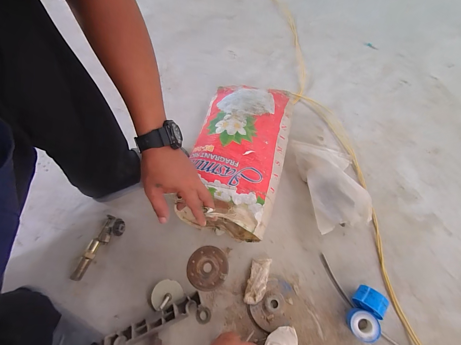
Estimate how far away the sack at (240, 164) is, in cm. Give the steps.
Opposite edges: (254, 87), (218, 230)
Real size ≈ 35.0 cm
Apparent size = √((254 − 218)² + (230 − 87)²) = 147 px
Focal length ≈ 230 px
Distance from the camera = focal length × real size / apparent size = 230 × 35.0 / 147 = 54.8 cm
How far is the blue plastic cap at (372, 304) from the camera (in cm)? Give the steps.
Opposite edges: (353, 292), (386, 311)
Real size ≈ 7.4 cm
Apparent size = √((386 − 353)² + (311 − 292)²) = 38 px
Distance from the camera = focal length × real size / apparent size = 230 × 7.4 / 38 = 44.8 cm
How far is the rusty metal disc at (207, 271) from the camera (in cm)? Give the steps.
Opposite edges: (207, 245), (207, 291)
Real size ≈ 10.2 cm
Apparent size = 291 − 245 = 46 px
Distance from the camera = focal length × real size / apparent size = 230 × 10.2 / 46 = 51.0 cm
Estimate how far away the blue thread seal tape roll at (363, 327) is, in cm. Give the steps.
Opposite edges: (349, 310), (378, 339)
Real size ≈ 7.9 cm
Apparent size = √((378 − 349)² + (339 − 310)²) = 41 px
Distance from the camera = focal length × real size / apparent size = 230 × 7.9 / 41 = 44.3 cm
